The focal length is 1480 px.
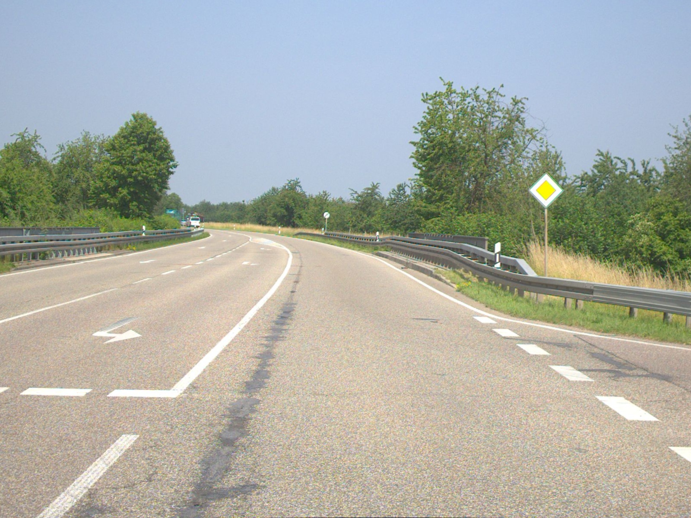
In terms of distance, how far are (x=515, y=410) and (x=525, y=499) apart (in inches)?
141

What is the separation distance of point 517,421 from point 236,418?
205cm

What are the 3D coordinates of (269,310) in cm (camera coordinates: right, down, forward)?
(-115, 77, 2231)

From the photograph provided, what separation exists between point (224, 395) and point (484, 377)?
286 centimetres

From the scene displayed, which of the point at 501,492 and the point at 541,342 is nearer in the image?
the point at 501,492

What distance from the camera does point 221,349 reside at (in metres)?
16.0

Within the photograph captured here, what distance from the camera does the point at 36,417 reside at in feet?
34.8

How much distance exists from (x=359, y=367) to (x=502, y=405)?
276 centimetres

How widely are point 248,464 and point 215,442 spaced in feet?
2.67

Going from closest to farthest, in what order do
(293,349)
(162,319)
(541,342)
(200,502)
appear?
(200,502), (293,349), (541,342), (162,319)

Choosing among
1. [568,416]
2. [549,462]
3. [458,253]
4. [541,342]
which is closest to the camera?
[549,462]

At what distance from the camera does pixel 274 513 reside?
24.6ft

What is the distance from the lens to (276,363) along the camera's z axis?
14568mm

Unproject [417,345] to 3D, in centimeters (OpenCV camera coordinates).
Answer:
(82, 99, 1683)

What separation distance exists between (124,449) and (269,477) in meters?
1.13

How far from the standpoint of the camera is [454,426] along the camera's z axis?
10445 mm

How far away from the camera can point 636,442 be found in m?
10.1

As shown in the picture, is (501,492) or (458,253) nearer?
(501,492)

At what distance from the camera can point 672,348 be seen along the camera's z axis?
17.3 meters

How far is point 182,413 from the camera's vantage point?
35.9 ft

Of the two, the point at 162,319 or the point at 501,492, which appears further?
the point at 162,319

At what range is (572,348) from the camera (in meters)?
17.2

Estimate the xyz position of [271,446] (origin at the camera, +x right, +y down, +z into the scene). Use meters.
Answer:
(-0.48, 1.20, 9.53)
